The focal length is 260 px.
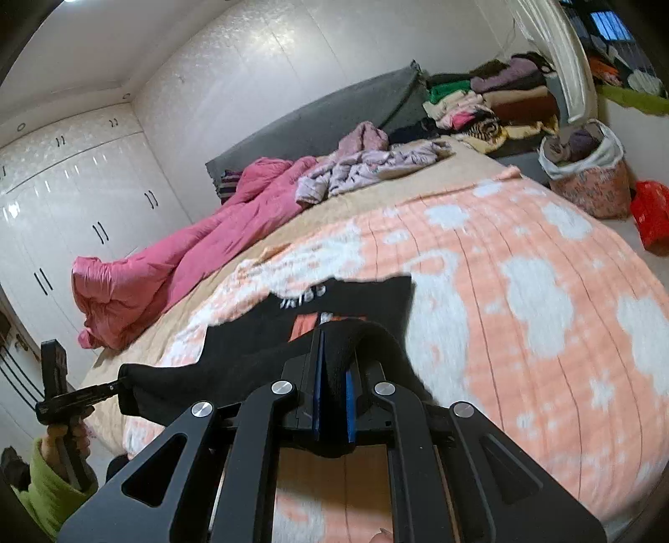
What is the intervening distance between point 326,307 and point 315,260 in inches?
8.02

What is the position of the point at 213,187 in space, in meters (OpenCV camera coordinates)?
(-1.307, -0.953, 2.492)

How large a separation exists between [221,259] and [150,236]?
6.242 feet

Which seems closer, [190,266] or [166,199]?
[190,266]

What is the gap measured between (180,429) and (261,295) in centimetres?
50.6

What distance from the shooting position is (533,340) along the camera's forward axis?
205mm

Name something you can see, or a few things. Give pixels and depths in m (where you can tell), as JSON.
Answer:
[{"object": "floral basket", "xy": [593, 184]}, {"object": "black garment", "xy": [251, 333], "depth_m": 0.430}, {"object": "red bag", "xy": [650, 216]}]

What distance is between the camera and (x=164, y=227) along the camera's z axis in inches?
94.45

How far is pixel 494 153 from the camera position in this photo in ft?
3.830

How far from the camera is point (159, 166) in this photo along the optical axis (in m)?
2.410

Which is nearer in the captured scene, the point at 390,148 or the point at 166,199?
the point at 390,148

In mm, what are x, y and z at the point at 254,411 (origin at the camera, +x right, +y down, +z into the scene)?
(-23, 40, 66)

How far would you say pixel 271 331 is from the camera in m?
0.413

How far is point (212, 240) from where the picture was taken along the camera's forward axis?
1.072 meters

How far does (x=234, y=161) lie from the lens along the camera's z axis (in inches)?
83.63

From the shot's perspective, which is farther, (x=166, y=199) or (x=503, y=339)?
(x=166, y=199)

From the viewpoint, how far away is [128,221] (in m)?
1.938

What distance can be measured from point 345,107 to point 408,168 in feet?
4.185
